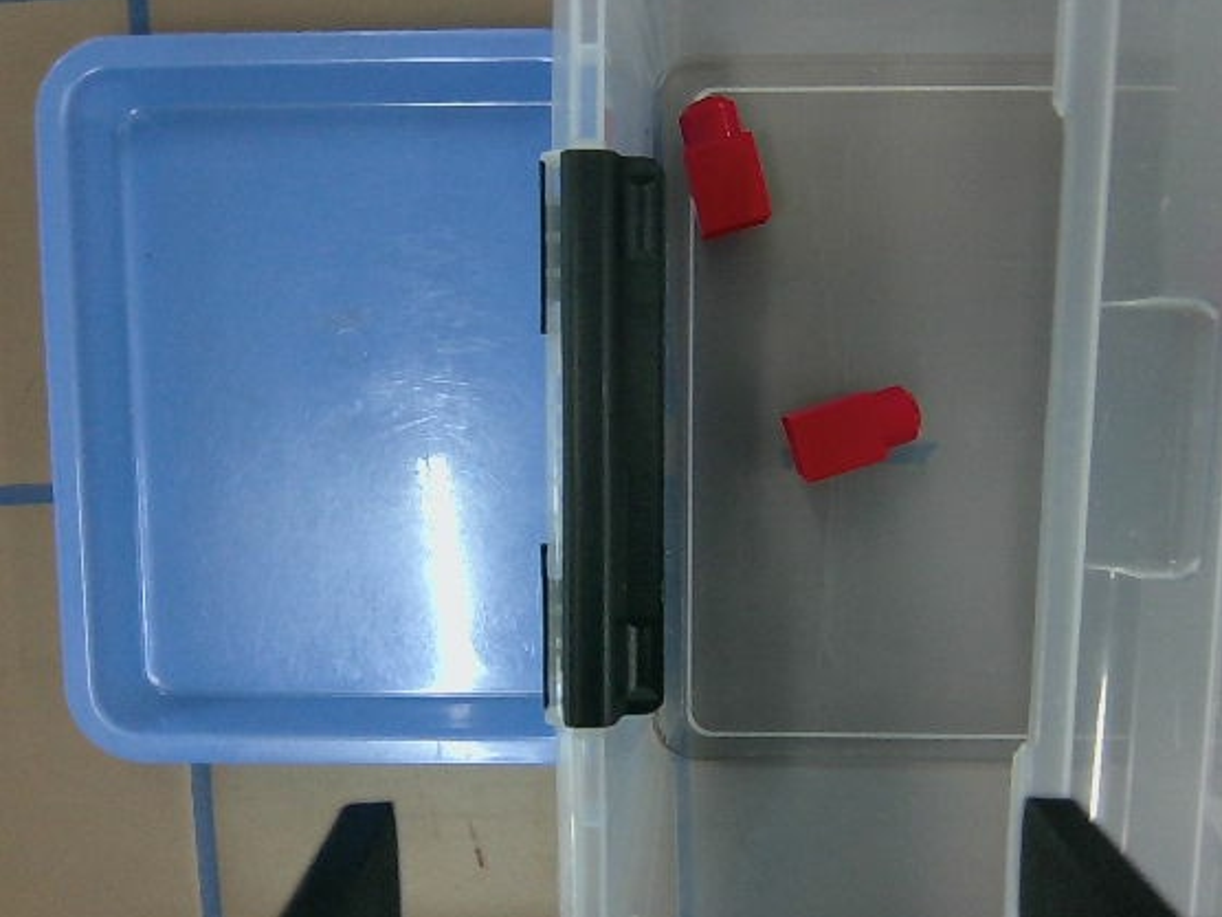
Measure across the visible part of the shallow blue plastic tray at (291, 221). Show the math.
Actual size ≈ 33.2 cm
Edge pixels: (294, 36), (294, 759)
Size in the image = 759 - 36 = 723 px
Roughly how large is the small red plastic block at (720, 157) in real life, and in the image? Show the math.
Actual size ≈ 6.0 cm
Edge pixels: (705, 96), (738, 229)
Size in the image = √((738 - 705)² + (229 - 96)²) = 137 px
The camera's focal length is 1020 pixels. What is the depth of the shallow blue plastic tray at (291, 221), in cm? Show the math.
Distance from the camera = focal length · actual size / size in the image = 1020 · 33.2 / 723 = 46.8 cm
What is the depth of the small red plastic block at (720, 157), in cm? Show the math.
Distance from the camera = focal length · actual size / size in the image = 1020 · 6.0 / 137 = 44.7 cm
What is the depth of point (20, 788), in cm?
50.9
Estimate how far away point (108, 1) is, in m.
0.477
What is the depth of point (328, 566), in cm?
49.4
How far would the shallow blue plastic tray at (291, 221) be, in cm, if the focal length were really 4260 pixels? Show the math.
Distance from the camera = focal length · actual size / size in the image = 4260 · 33.2 / 723 = 195.6 cm
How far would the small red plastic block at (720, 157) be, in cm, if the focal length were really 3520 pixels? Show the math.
Distance from the camera = focal length · actual size / size in the image = 3520 · 6.0 / 137 = 154.2 cm
